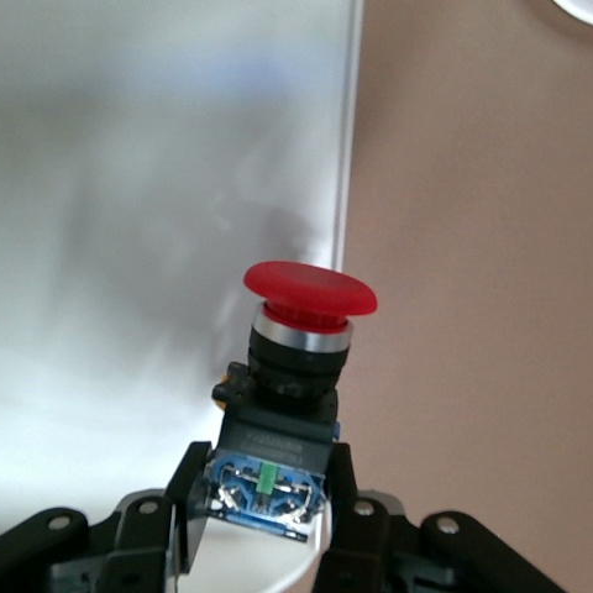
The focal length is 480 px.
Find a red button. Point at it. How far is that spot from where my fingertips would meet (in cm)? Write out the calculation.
Where the fingertips would meet: at (271, 472), depth: about 16.4 cm
Red button: at (309, 288), depth: about 13.4 cm
Forward = object depth - fingertip depth = 13.4 - 16.4 = -3.0 cm
Right of the fingertips: about 1.3 cm
Down from the fingertips: about -6.3 cm
Straight-line distance = sqrt(forward^2 + right^2 + down^2) = sqrt((-3.0)^2 + 1.3^2 + (-6.3)^2) = 7.1 cm
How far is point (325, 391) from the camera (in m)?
0.142
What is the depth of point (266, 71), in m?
0.240
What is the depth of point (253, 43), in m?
0.240
